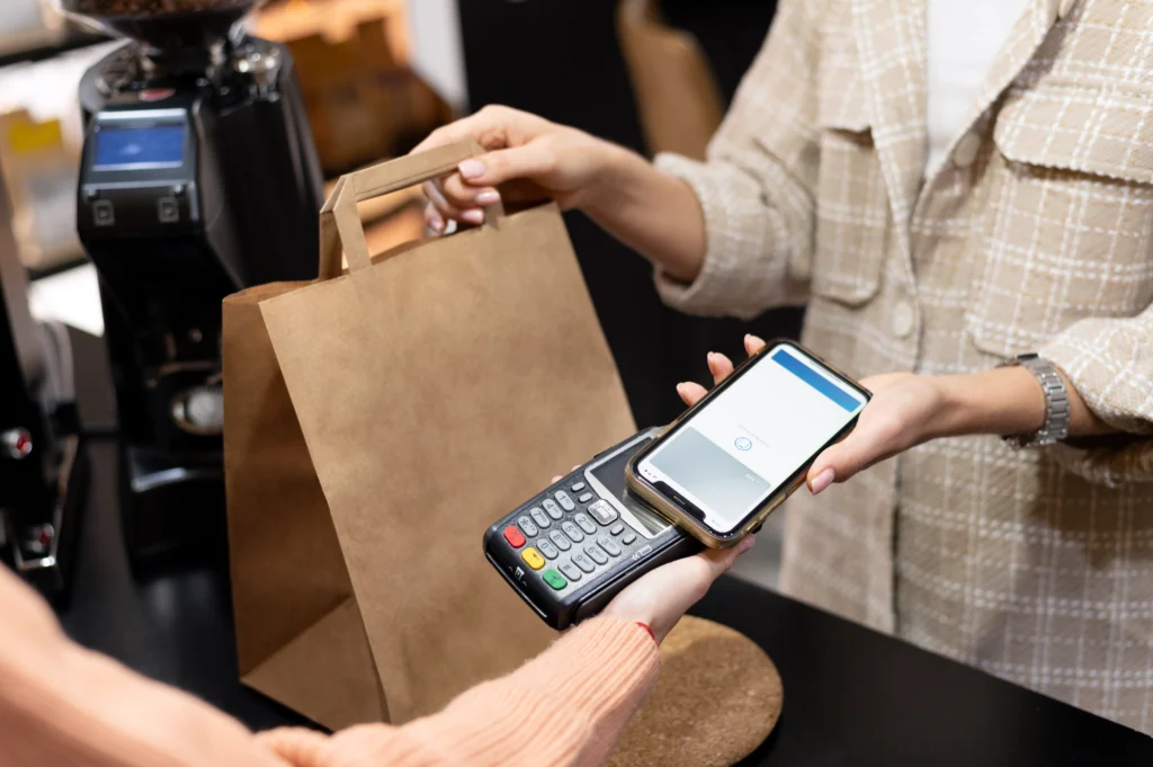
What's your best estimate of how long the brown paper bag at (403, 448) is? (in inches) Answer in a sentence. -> In real life, the brown paper bag at (403, 448) is about 14.0 inches long.
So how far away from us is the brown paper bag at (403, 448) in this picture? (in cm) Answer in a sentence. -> The camera is separated from the brown paper bag at (403, 448) by 99.6 centimeters.
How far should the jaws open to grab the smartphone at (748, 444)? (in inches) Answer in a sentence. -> The physical width of the smartphone at (748, 444) comes out to 3.0 inches.
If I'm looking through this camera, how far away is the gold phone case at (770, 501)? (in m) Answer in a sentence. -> The gold phone case at (770, 501) has a depth from the camera of 0.965 meters.
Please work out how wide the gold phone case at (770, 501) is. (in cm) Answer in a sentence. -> The gold phone case at (770, 501) is approximately 7.5 centimeters in width.
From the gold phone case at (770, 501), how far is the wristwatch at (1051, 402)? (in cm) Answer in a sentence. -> The straight-line distance between the gold phone case at (770, 501) and the wristwatch at (1051, 402) is 22.3 centimeters.
